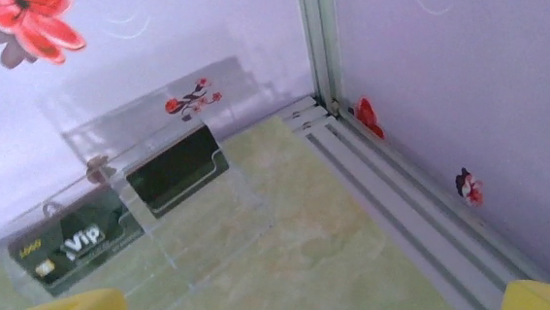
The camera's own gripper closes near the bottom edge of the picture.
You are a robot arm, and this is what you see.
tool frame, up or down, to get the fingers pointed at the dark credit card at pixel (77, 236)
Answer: Down
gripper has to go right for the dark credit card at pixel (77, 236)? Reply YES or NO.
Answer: NO
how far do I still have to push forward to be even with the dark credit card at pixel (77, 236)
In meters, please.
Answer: About 0.184 m
